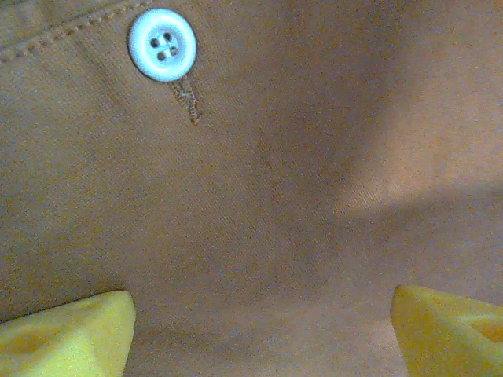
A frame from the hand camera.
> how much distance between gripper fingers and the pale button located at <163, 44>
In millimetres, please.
76 millimetres
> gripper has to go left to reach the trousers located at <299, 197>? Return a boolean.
False
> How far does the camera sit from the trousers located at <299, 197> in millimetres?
104 millimetres
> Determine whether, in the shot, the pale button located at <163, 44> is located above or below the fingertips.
Above
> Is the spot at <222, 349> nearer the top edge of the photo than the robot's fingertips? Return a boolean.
False
